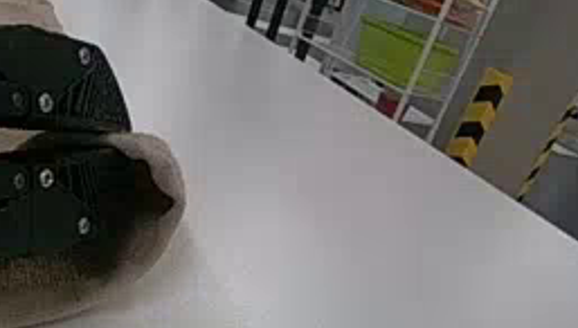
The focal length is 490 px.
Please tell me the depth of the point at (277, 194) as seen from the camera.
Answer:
31.4 cm
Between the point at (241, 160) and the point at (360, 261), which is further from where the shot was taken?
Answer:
The point at (241, 160)
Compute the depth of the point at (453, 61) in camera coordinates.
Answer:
185.0 cm
